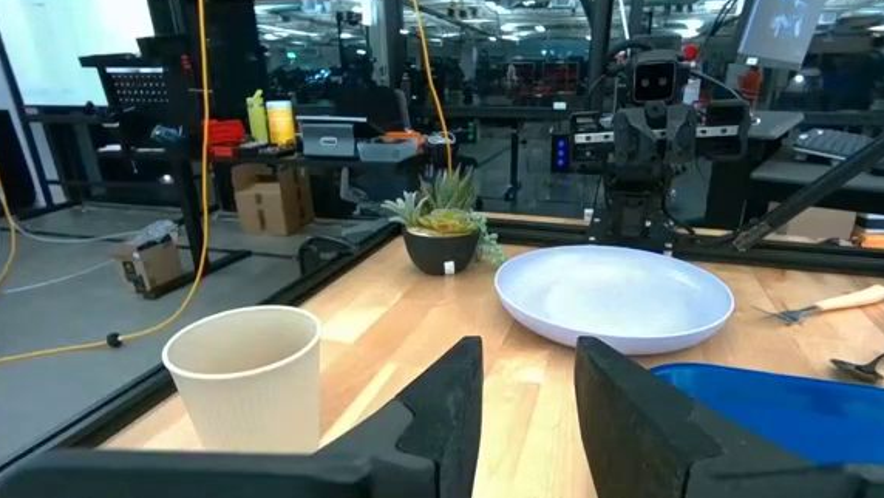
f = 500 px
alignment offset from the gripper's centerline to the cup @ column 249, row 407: left: 134mm and down: 102mm
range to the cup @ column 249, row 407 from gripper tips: 211mm
